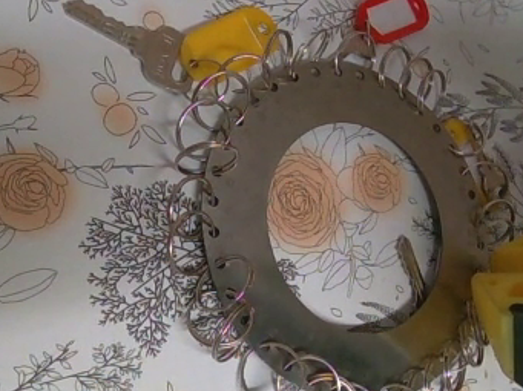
Question: Because of the red tag at (390,14), which side of the frame is the safe lane, right or left?
Answer: left

Question: If the box drawn around the yellow-tagged key at (226,39) is expanded until it covers the red tag at (390,14) too, which vertical edge of the box stays where it was, the left or right one?
Answer: left

